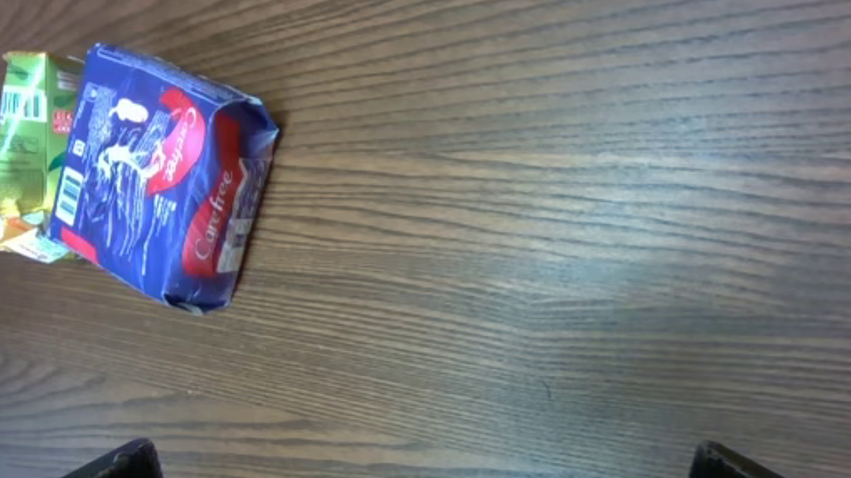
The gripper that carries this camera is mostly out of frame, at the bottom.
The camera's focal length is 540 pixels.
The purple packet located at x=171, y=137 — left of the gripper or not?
Yes.

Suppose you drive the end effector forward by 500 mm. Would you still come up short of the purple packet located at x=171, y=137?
No.

